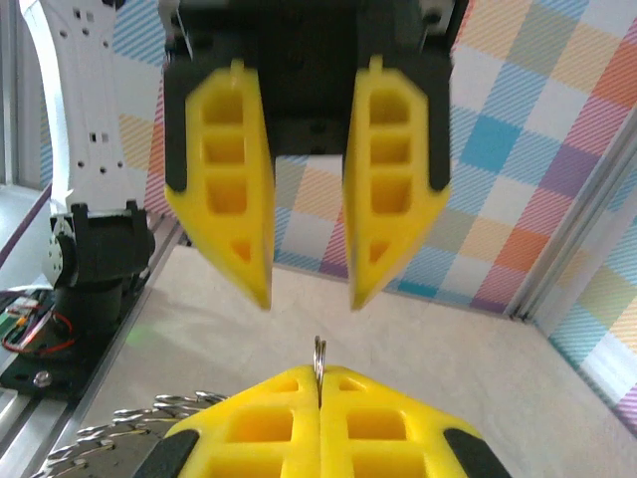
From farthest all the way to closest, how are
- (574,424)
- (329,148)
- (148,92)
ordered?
(148,92)
(574,424)
(329,148)

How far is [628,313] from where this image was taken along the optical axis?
0.647 meters

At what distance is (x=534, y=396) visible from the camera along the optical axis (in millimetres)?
569

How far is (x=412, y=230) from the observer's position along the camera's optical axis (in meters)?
0.102

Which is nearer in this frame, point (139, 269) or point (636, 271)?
point (139, 269)

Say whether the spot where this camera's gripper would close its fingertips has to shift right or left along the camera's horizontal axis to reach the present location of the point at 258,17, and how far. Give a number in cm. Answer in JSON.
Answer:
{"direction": "left", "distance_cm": 1.8}

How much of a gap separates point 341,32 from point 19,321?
1.433 ft

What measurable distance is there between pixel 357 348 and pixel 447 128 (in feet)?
1.556

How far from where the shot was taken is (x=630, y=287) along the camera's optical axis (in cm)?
65.7

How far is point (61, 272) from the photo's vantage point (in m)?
0.346

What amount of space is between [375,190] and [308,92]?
0.169 feet

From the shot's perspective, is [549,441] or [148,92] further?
[148,92]

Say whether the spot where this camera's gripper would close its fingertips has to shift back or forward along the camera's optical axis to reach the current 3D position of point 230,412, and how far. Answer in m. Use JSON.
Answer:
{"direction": "back", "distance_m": 0.023}

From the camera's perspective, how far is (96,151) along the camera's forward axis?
35.0 cm

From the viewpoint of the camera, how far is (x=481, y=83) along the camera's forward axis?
646 mm

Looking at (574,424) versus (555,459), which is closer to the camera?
(555,459)

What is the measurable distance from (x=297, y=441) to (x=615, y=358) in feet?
2.607

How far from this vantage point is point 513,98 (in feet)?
2.168

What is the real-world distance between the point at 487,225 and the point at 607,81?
0.309 m

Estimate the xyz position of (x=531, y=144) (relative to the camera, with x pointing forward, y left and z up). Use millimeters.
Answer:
(701, -394, 172)

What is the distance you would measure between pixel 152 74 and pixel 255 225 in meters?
0.611

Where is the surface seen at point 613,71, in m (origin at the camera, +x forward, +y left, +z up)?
(0.654, -0.505, 0.285)

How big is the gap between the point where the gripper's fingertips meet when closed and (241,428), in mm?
27

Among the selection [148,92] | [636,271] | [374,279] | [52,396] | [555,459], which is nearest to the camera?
[374,279]

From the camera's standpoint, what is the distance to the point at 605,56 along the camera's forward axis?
64.2 centimetres

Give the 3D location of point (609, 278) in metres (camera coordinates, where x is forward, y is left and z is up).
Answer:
(0.696, -0.532, -0.068)

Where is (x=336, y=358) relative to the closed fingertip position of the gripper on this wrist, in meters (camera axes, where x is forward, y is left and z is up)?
(0.419, -0.029, -0.120)
